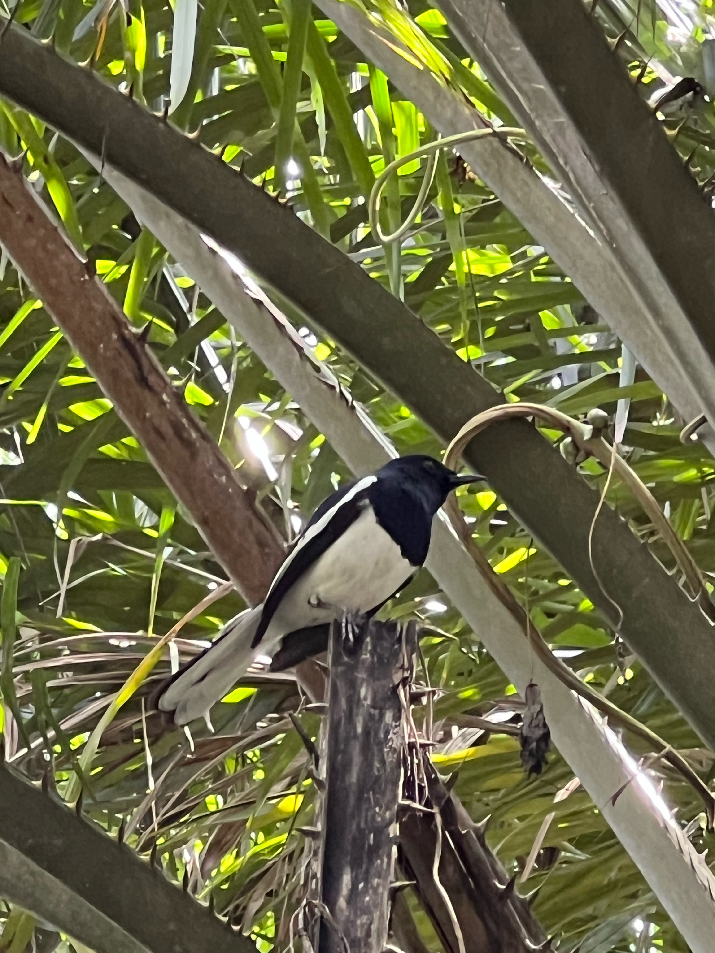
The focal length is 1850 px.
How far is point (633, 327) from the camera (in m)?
0.574
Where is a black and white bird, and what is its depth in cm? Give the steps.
Position in the image: (328, 575)
Edge pixels: (162, 709), (448, 469)
Size in pixels = sqrt((448 - 162)^2 + (709 - 469)^2) = 373 px
Actual size: about 17.0 cm
Depth = focal length * actual size / size in pixels = 1850 * 17.0 / 373 = 84.3 cm
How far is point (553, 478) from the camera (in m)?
0.552
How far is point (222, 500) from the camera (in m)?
0.676
